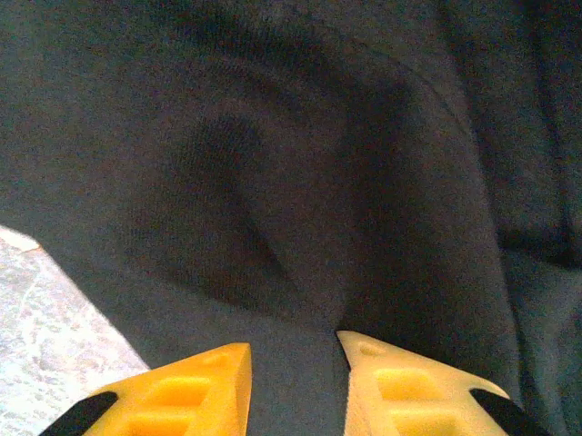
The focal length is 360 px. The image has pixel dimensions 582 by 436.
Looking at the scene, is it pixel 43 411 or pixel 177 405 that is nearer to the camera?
pixel 177 405

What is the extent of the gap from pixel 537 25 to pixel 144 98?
9.1cm

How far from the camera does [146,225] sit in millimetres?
99

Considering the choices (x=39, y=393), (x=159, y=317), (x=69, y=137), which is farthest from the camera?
(x=39, y=393)

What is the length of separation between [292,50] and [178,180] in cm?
4.3

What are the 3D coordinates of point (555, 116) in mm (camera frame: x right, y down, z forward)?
(62, -24, 82)

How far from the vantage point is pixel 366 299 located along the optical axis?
0.102 metres

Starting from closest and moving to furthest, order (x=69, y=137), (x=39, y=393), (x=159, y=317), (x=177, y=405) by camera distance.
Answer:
(x=177, y=405)
(x=69, y=137)
(x=159, y=317)
(x=39, y=393)

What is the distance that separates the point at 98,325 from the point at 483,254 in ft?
0.406

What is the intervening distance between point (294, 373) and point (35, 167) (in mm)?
97

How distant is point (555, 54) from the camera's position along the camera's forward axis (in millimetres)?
78

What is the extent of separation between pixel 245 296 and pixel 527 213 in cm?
8.0

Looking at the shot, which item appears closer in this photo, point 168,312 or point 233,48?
point 233,48

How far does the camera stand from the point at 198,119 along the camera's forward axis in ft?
0.282

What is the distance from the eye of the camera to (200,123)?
0.086 m

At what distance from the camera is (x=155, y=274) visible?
0.107 meters

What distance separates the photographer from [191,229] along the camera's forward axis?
0.327 feet

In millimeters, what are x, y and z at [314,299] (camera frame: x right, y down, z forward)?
(8, 23, 104)

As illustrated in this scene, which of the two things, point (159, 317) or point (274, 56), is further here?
point (159, 317)

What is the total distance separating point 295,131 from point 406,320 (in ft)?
0.205

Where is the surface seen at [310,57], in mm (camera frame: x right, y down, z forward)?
(5, -37, 81)

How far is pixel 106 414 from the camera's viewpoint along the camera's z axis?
6.2cm

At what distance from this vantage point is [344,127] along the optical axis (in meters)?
0.086
